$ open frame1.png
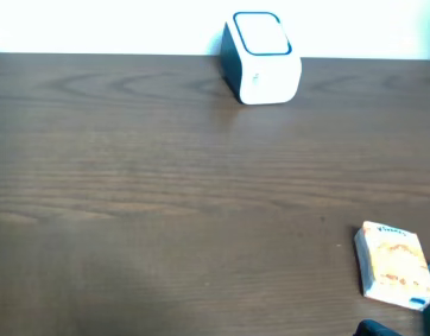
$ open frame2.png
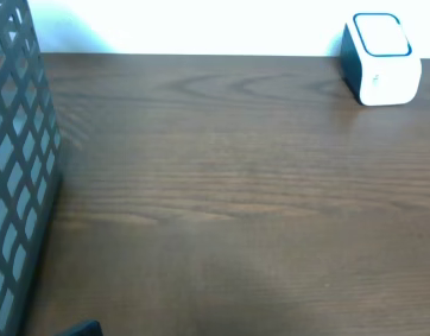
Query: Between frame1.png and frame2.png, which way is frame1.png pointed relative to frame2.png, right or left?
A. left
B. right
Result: B
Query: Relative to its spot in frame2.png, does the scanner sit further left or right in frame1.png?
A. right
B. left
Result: B
